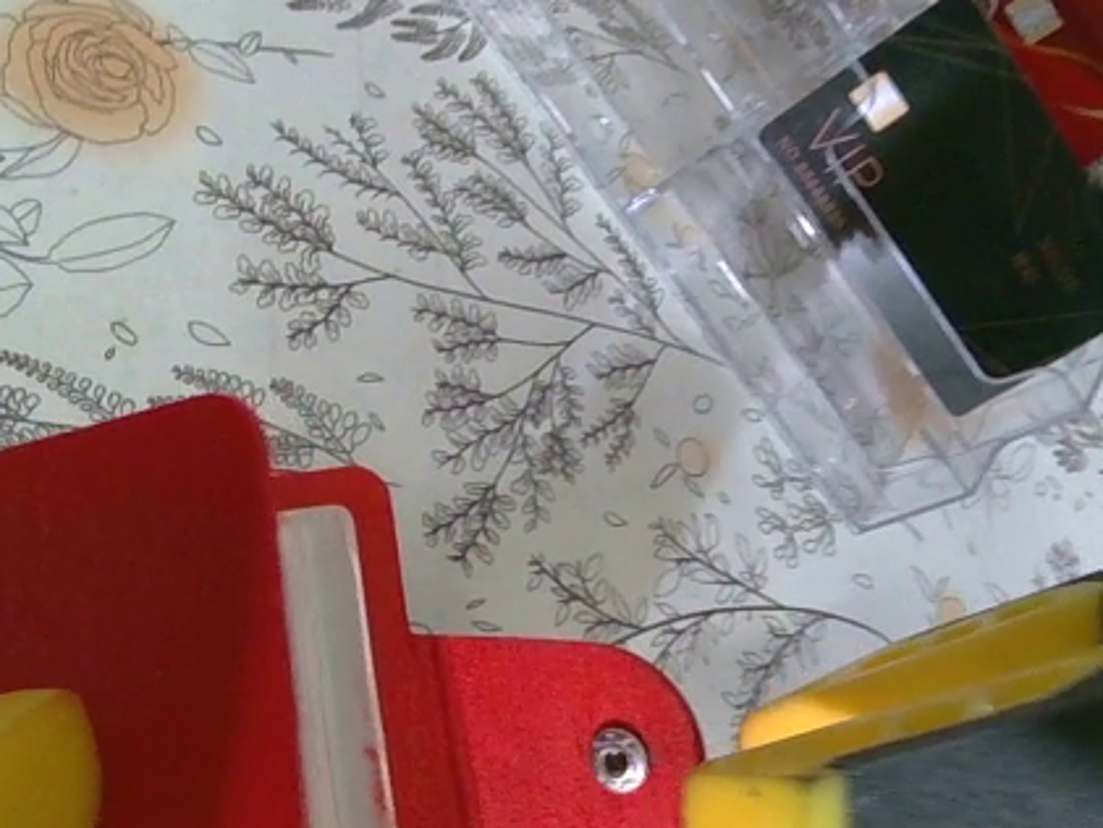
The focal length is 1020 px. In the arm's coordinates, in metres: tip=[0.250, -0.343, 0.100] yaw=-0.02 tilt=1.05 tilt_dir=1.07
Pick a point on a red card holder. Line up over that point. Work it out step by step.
Red card holder: pixel (27, 593)
Going straight down, the gripper lands at: (258, 767)
Error right in the image ≈ -0.044 m
Error up in the image ≈ 0.013 m
Image right, in the arm's axes = (cos(yaw), sin(yaw)) = (cos(-0.02), sin(-0.02)) = (1.000, -0.020)
Image up, in the arm's axes = (-sin(yaw), cos(yaw)) = (0.020, 1.000)
Move = error right · image right + error up · image up = -0.044 · (1.000, -0.020) + 0.013 · (0.020, 1.000) = (-0.044, 0.014) m
Target = tip + move = (0.250, -0.343) + (-0.044, 0.014) = (0.206, -0.329) m
Length of the move = √((-0.044)² + 0.014²) = 0.046 m
Lined up before moving (within 0.02 m)? 0.046 ≥ 0.02, so no
